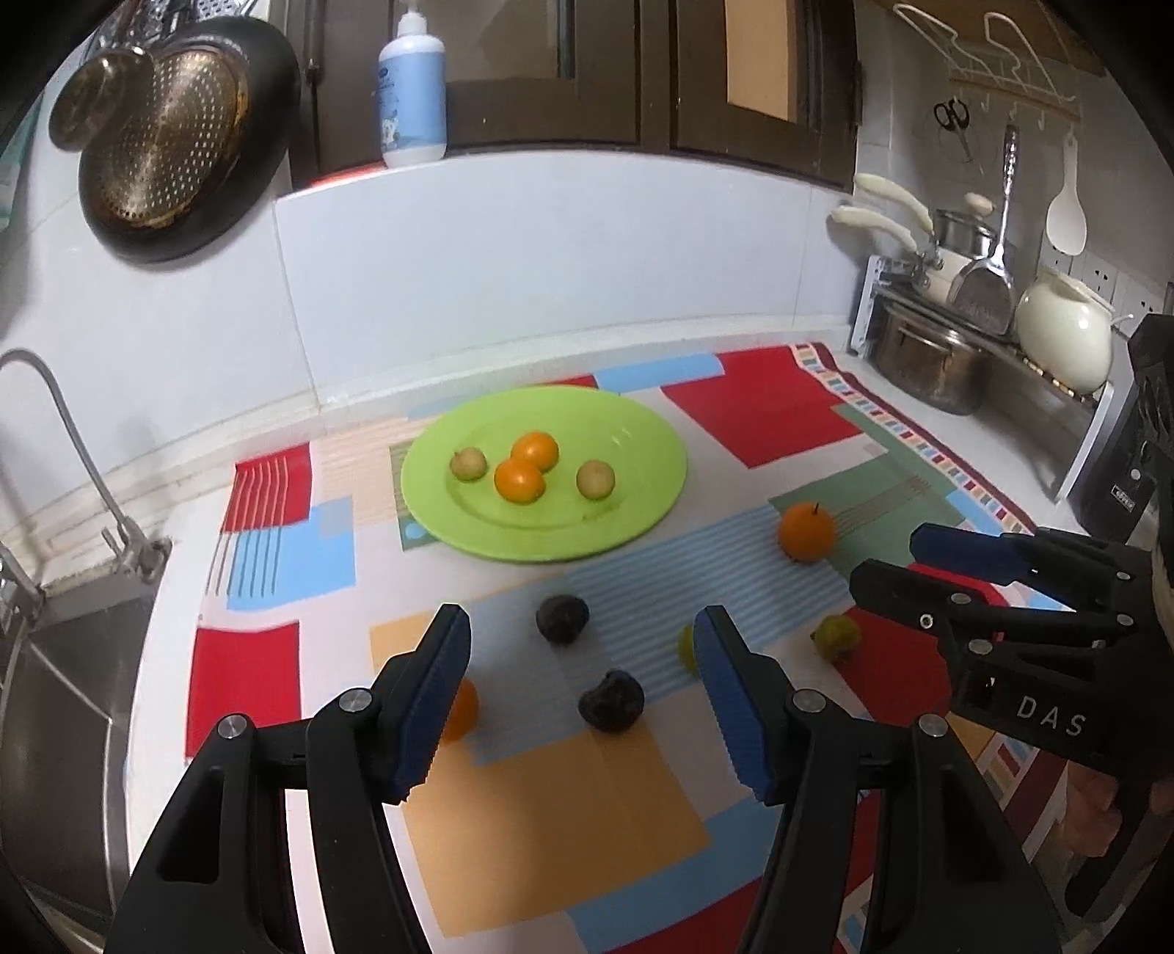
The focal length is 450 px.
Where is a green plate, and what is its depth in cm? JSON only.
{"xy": [632, 507], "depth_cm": 30.7}
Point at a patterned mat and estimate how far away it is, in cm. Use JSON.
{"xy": [558, 830], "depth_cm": 16.1}
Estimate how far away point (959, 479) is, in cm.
35.1
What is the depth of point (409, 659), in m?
0.089
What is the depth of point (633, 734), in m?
0.198
